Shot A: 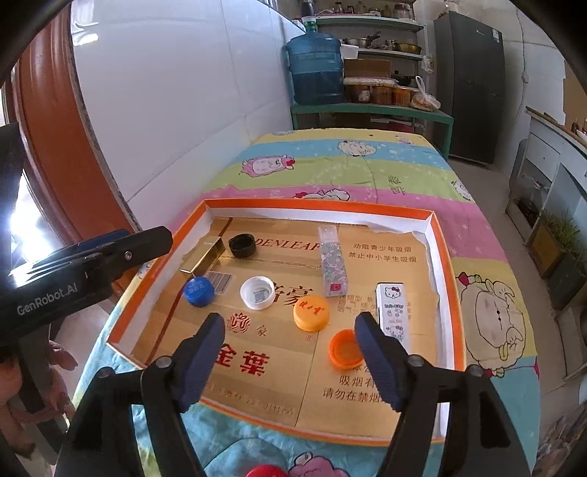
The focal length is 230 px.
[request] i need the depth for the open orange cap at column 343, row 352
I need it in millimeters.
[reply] 150
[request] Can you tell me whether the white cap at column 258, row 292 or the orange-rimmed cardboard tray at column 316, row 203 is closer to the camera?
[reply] white cap
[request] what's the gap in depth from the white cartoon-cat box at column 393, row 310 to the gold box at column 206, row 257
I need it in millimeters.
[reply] 70
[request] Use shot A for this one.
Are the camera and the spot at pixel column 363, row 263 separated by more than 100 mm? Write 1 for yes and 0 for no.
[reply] 1
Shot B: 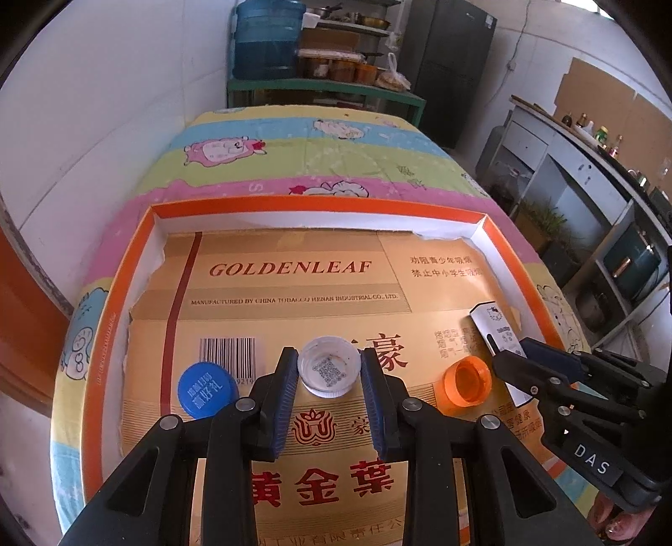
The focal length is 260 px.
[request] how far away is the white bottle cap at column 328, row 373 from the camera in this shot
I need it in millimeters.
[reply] 120
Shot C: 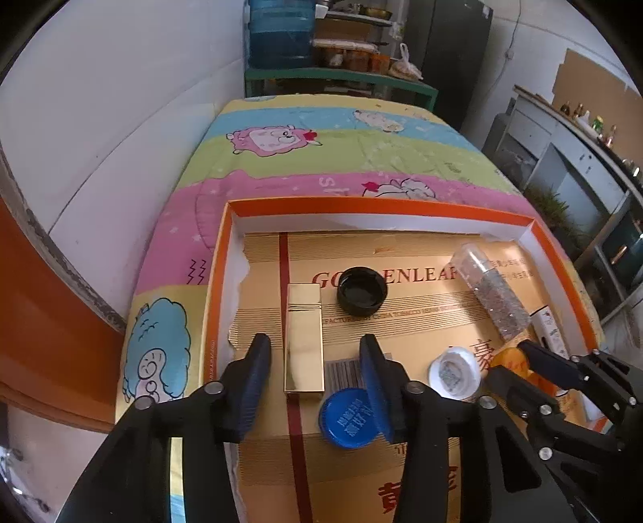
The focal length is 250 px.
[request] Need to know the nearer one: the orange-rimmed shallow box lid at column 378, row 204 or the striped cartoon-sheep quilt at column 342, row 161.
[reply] orange-rimmed shallow box lid
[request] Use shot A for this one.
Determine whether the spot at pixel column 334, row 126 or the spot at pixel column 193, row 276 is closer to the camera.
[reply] spot at pixel column 193, row 276
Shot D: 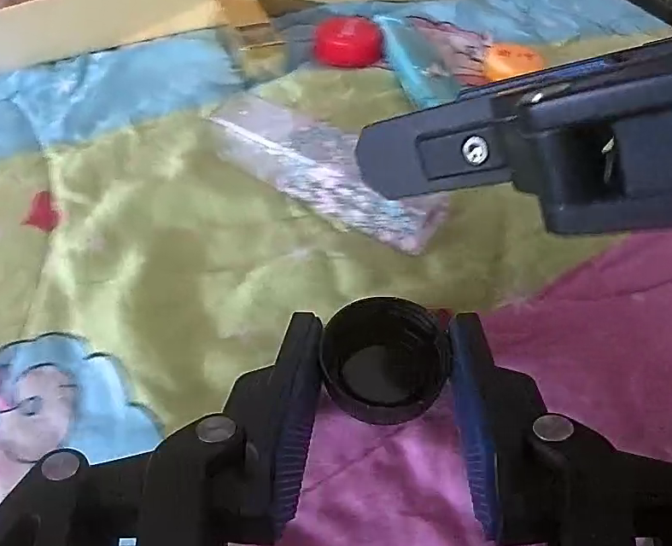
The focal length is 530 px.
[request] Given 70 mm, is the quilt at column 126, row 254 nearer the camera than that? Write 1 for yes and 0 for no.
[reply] 0
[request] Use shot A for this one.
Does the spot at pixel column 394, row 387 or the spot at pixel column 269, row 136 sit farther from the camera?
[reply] spot at pixel column 269, row 136
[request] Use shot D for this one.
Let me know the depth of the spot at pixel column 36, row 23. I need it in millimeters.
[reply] 198
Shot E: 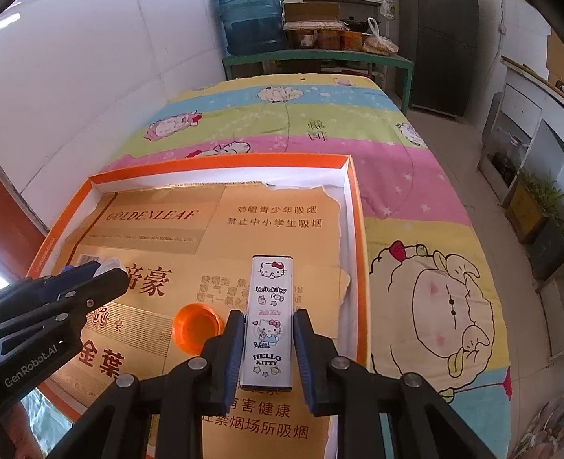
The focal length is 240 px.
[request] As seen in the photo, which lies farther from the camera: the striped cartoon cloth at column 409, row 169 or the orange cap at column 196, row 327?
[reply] striped cartoon cloth
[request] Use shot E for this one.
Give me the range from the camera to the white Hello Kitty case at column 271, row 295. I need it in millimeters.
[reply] 131
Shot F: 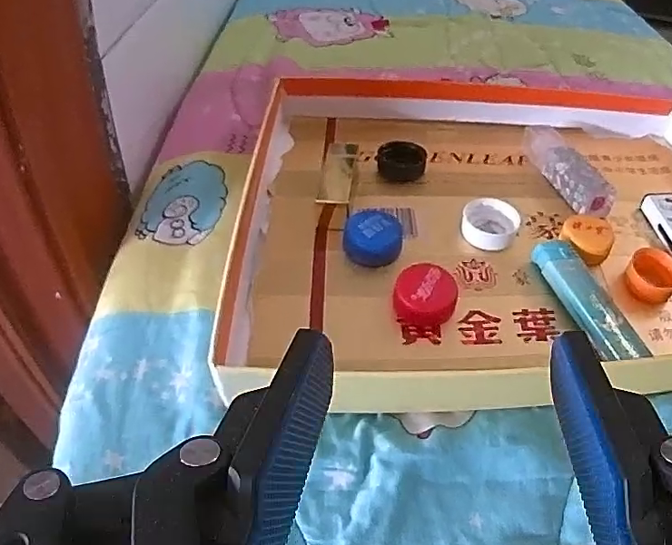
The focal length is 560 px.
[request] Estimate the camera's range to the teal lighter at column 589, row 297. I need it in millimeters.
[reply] 247
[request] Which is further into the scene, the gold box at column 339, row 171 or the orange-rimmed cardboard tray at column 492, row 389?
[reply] gold box
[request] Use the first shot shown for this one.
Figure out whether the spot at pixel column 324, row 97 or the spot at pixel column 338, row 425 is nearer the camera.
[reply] spot at pixel column 338, row 425
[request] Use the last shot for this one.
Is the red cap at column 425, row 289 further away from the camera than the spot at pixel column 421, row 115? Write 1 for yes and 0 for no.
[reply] 0
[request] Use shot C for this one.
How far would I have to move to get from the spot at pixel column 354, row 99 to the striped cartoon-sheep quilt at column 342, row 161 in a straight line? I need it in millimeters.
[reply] 334
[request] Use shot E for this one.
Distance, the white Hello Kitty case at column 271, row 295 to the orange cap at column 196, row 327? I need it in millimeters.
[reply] 49
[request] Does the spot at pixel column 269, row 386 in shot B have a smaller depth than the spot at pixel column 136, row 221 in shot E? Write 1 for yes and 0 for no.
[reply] 1
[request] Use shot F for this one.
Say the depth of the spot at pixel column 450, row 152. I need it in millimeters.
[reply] 353
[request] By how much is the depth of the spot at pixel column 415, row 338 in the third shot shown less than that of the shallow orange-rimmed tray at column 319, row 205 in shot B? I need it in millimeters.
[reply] 54
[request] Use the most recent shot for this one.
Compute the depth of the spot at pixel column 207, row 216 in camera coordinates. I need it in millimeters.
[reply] 314
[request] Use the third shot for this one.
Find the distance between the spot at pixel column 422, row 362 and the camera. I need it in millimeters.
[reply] 126
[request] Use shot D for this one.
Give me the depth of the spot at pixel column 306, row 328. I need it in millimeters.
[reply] 116
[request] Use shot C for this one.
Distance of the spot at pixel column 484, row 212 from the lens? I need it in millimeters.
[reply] 180
